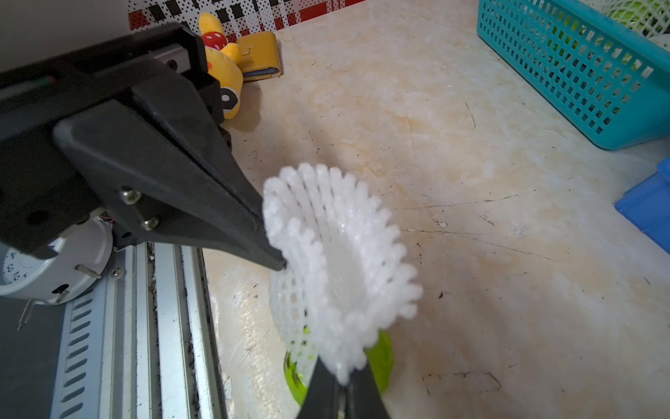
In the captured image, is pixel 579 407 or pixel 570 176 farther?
pixel 570 176

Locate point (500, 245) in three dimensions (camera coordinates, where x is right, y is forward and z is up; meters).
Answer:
(0.163, 0.238, -0.033)

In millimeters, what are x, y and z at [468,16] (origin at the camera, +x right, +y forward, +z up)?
(252, 452, 340)

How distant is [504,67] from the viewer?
0.370m

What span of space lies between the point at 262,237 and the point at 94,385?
0.810 feet

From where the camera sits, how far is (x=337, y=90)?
380mm

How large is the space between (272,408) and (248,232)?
0.170 meters

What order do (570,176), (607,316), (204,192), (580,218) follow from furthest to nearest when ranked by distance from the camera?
(570,176) > (580,218) > (607,316) > (204,192)

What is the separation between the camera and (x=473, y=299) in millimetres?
216

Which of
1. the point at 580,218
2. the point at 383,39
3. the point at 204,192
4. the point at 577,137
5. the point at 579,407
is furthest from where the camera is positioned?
the point at 383,39

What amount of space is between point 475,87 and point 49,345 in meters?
0.573

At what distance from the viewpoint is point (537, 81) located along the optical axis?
12.86 inches

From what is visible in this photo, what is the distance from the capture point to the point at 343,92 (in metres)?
0.377

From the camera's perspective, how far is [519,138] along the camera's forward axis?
30.0cm

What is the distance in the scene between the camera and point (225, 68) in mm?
328

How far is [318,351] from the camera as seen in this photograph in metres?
0.078

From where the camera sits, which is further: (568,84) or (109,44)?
(568,84)

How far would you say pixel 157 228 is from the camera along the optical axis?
0.368 ft

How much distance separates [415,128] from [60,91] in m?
0.324

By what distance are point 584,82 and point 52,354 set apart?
0.610 metres

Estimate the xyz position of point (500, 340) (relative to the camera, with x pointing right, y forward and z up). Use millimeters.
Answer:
(137, 200, -102)

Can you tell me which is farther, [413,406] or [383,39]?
[383,39]

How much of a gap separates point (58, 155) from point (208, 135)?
0.147 feet
